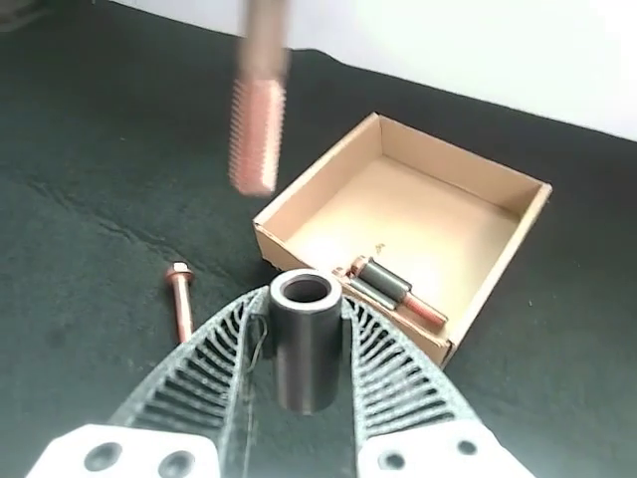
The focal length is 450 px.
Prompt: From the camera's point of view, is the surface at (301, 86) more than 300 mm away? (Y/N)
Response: Y

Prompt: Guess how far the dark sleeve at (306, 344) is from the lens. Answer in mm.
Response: 118

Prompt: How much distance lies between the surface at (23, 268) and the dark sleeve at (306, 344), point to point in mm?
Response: 326

